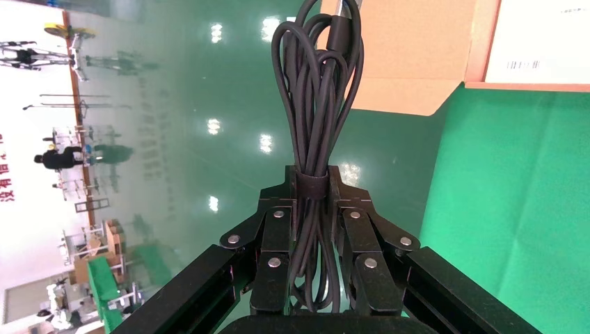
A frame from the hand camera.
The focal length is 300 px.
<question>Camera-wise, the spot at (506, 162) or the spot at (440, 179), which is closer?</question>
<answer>spot at (506, 162)</answer>
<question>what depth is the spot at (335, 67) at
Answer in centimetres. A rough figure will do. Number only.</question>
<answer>13</answer>
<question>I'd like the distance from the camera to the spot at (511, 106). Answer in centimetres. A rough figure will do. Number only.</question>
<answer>33</answer>
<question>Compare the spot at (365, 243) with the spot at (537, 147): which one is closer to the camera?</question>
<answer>spot at (365, 243)</answer>
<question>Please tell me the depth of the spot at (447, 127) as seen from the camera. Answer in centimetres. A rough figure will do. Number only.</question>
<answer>38</answer>
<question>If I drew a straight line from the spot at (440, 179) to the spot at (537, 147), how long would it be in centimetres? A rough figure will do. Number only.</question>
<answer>11</answer>
